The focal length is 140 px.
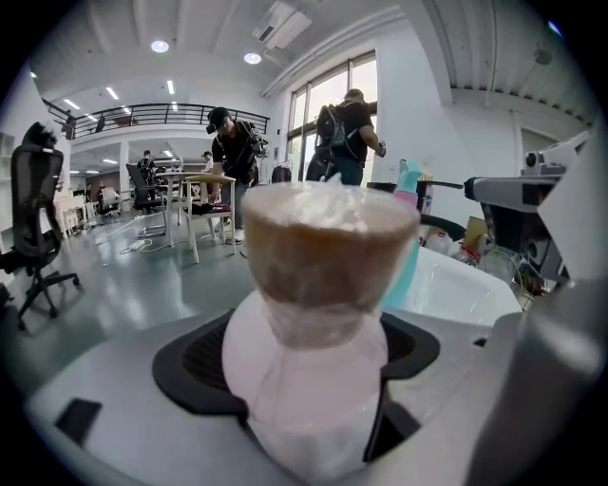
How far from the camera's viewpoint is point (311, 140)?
13.216ft

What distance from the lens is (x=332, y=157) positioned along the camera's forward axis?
3.866ft

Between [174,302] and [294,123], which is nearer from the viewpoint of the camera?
[174,302]

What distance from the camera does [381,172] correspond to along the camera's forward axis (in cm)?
229.6

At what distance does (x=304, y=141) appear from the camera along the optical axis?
13.682ft

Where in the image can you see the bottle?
(407,218)

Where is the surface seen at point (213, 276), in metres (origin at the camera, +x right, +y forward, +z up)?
(-0.637, 0.917, -0.258)

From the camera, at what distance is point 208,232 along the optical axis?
1.726 meters

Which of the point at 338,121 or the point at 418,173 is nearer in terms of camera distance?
the point at 418,173

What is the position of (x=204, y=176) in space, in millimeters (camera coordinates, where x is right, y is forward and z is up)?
(-686, 846, 457)

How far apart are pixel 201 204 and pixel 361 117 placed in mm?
1580

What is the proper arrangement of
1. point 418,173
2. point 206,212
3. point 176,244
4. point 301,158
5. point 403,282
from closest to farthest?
point 418,173
point 403,282
point 206,212
point 176,244
point 301,158

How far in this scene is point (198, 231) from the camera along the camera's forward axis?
5.687 ft

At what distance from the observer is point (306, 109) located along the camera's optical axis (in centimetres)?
377.6

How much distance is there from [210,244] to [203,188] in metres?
0.620

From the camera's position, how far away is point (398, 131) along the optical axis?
185.5cm

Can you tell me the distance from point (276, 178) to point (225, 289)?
4532 mm

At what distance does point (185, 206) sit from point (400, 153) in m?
3.146
